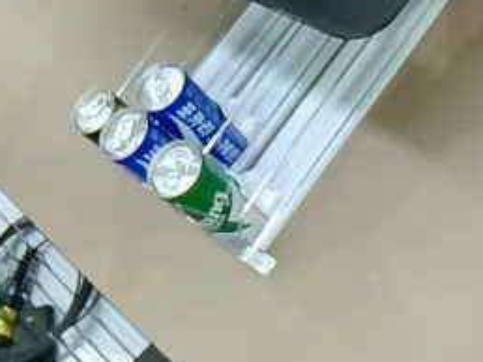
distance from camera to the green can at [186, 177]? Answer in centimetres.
I'd estimate 54.7 centimetres.

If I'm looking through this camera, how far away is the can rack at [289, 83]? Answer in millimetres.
About 714 millimetres.

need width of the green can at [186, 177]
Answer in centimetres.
Just about 4.7 centimetres.

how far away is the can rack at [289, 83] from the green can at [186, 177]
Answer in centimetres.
Best guess: 21.6 centimetres.

